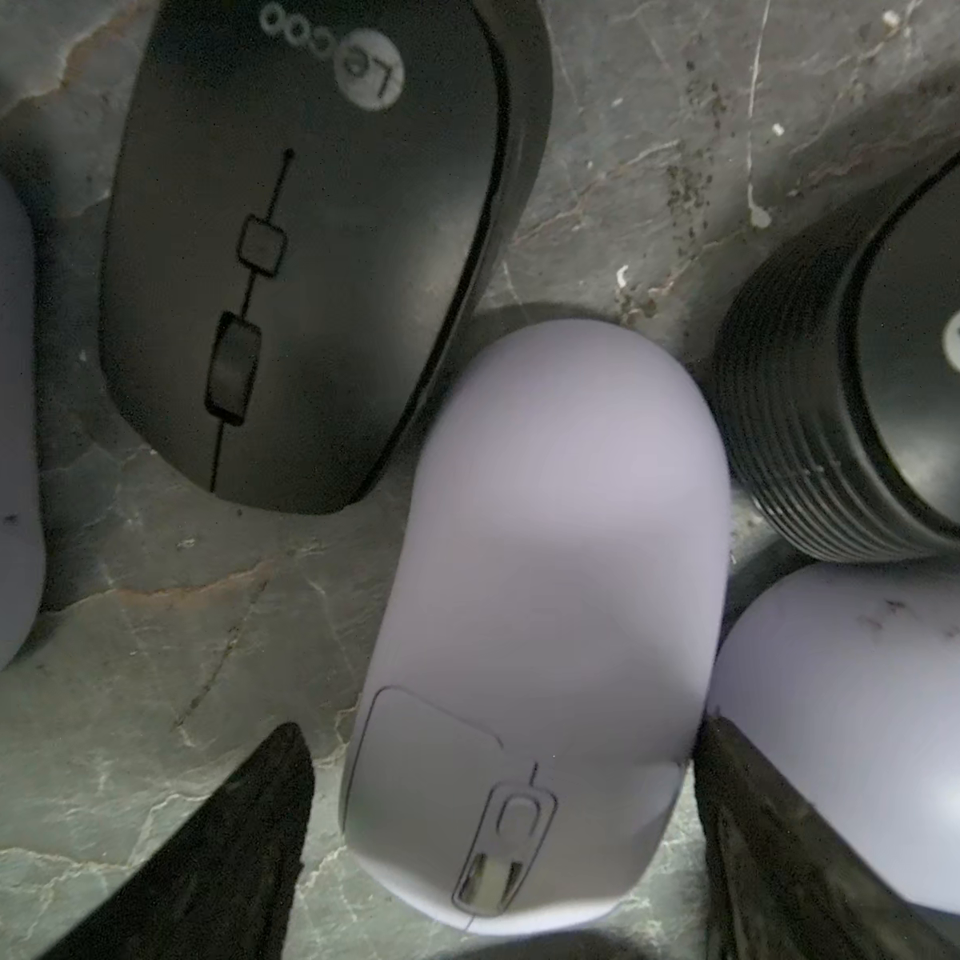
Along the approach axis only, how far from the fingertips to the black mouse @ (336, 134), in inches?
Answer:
1in
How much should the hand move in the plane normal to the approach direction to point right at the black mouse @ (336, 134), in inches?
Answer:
left 1in; up 4in
